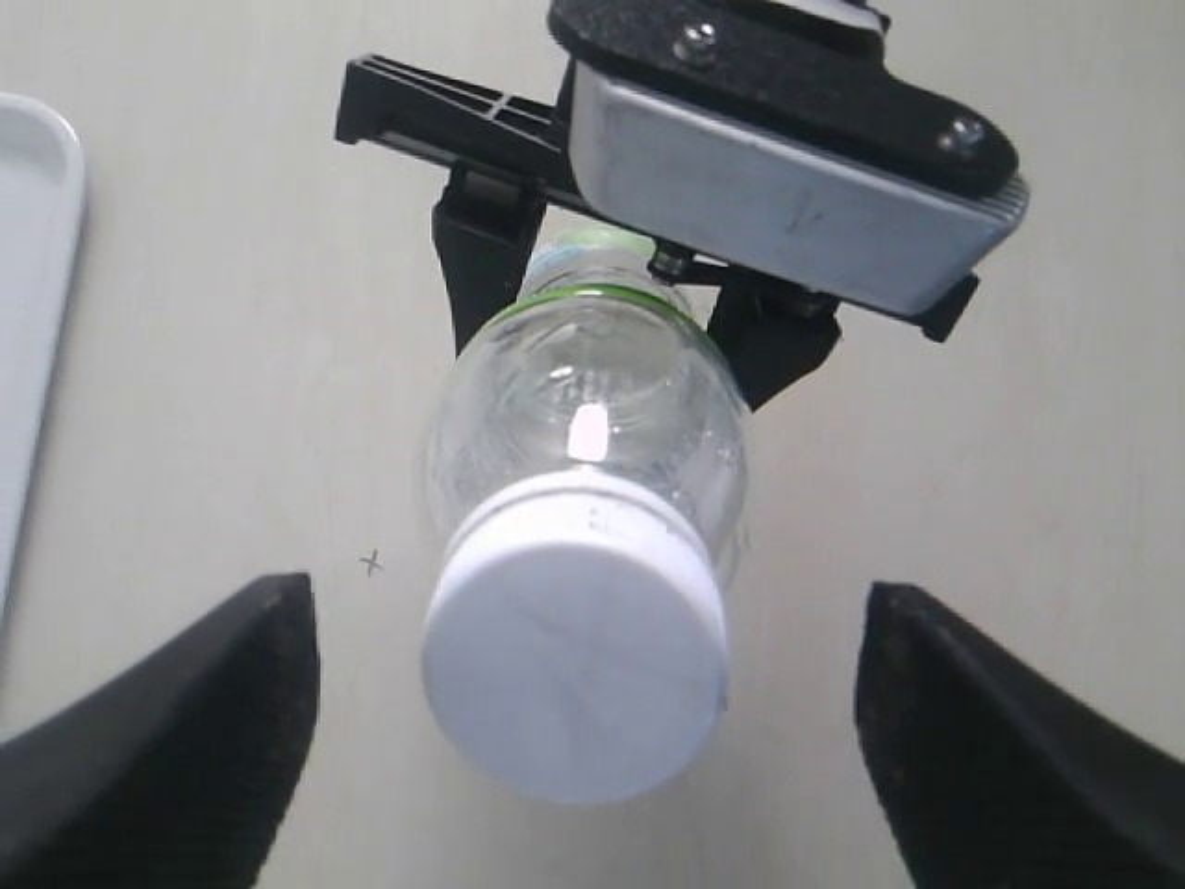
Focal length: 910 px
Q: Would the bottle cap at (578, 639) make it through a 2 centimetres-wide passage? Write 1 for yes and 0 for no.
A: 0
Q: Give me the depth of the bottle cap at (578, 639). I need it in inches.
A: Roughly 4.8 inches from the viewpoint.
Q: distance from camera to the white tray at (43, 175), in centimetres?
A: Depth: 34.8 centimetres.
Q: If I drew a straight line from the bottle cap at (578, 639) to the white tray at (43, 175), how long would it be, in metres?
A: 0.327 metres
